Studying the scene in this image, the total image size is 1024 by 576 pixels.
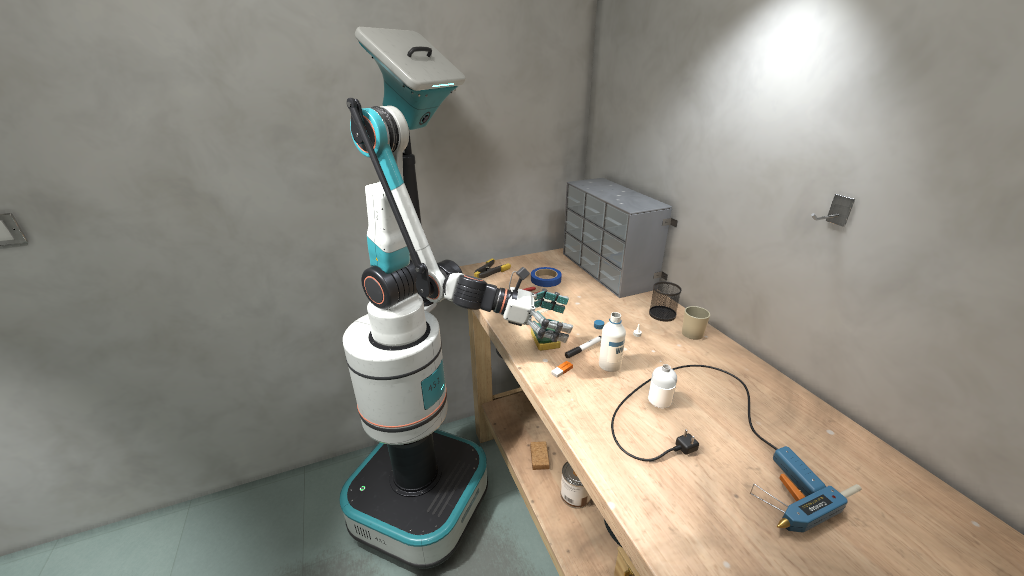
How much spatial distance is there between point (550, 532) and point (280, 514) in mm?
1103

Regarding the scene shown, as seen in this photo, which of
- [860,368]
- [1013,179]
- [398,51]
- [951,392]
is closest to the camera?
[1013,179]

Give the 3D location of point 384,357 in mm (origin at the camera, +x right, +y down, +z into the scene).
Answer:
(-359, 195, 1207)

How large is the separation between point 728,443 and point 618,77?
1.21m

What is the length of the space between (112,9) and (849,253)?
6.015 ft

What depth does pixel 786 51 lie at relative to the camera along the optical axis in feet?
3.10

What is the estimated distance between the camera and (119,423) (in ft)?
5.02

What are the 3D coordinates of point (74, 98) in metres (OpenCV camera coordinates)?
(-1.144, -0.496, 1.122)

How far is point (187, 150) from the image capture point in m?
1.26

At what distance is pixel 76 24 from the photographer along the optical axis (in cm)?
106.6

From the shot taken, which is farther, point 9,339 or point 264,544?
point 264,544

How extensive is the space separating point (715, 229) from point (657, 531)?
2.708ft

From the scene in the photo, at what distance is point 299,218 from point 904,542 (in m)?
1.70

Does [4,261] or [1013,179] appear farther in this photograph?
[4,261]

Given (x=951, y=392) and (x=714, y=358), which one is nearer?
(x=951, y=392)

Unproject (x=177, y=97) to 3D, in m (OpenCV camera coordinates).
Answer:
(-0.935, -0.533, 1.200)

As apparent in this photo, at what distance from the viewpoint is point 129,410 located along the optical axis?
152.2 cm

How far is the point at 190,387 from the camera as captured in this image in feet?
5.15

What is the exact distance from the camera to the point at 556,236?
74.38 inches

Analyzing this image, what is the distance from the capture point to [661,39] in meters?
1.27

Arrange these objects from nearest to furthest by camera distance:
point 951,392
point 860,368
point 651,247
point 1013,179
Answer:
point 1013,179
point 951,392
point 860,368
point 651,247

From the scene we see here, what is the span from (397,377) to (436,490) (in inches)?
23.47

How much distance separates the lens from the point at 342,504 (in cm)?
153.5
